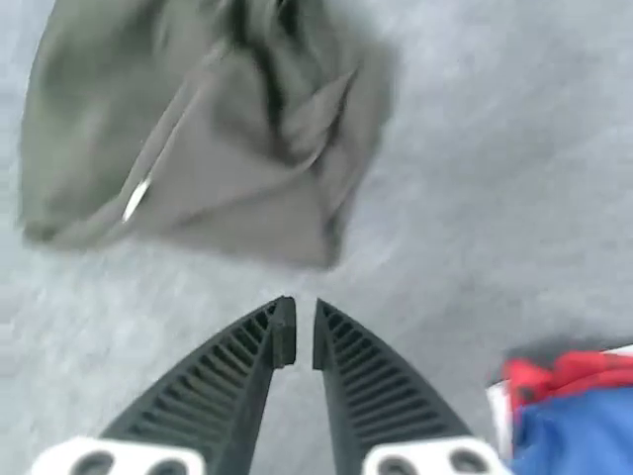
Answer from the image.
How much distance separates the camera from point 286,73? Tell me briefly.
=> Roughly 9.8 inches.
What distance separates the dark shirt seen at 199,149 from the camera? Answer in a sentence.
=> I'd estimate 9.7 inches.
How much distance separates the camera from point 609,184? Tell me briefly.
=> Maybe 10.9 inches.
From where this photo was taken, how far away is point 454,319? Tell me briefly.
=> About 10.9 inches from the camera.
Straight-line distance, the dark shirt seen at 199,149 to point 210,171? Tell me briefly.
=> About 0.5 inches apart.
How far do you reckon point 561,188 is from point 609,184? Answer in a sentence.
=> I'd say 1.3 inches.
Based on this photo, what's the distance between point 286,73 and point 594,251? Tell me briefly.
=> Somewhere around 8.5 inches.
